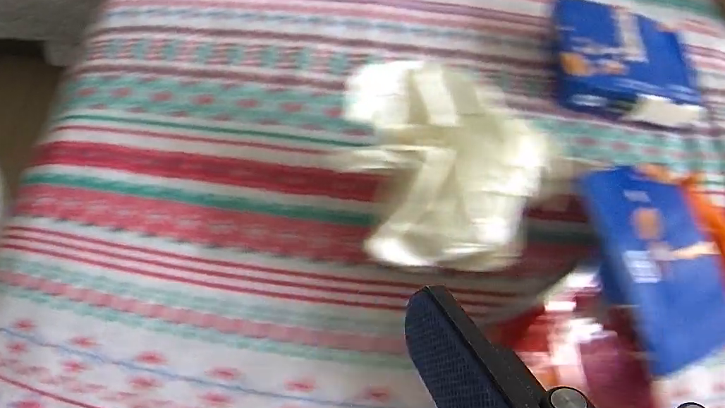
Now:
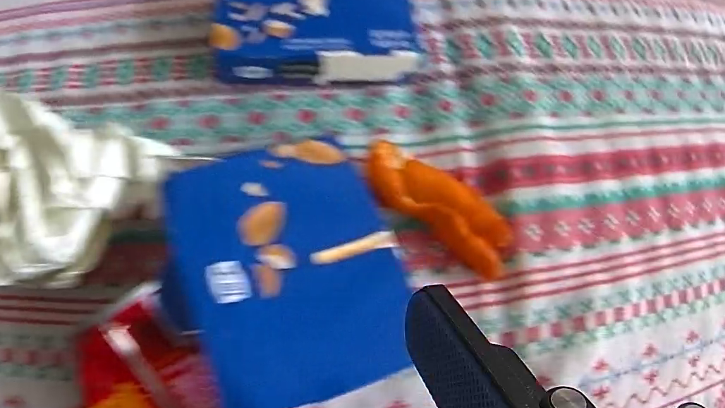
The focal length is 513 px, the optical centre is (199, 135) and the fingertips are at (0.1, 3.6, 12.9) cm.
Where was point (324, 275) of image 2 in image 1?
[686, 269]
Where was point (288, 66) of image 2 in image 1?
[619, 100]
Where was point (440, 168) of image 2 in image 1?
[708, 203]
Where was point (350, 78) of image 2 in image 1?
[649, 120]
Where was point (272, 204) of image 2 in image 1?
[653, 209]
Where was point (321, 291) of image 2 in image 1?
[683, 281]
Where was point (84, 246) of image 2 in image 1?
[513, 231]
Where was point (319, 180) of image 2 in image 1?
[669, 195]
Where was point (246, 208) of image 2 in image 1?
[631, 210]
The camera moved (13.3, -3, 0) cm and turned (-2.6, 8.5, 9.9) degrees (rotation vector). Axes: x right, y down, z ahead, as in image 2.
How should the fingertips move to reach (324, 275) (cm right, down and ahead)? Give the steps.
Same point in image 1: (686, 269)
Lens distortion: too large to triangulate
Depth ≈ 15.5 cm
Right of the camera ≈ 4.0 cm
Down from the camera ≈ 4.5 cm
Offset = (right, down, depth) - fingertips = (4.0, 4.5, 15.5) - (0.1, 3.6, 12.9) = (3.9, 0.9, 2.6) cm
Would closing now pinch that exact spot? no
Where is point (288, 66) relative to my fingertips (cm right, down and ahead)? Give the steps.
Same point in image 1: (619, 100)
Lens distortion: too large to triangulate
Depth ≈ 21.9 cm
Right of the camera = (x - centre x) · depth / focal length = (288 - 199) · 21.9 / 513 = 3.8 cm
Down from the camera = (y - centre y) · depth / focal length = (66 - 135) · 21.9 / 513 = -2.9 cm
Offset = (right, down, depth) - fingertips = (3.8, -2.9, 21.9) - (0.1, 3.6, 12.9) = (3.7, -6.5, 9.0) cm
Would closing now pinch that exact spot? no
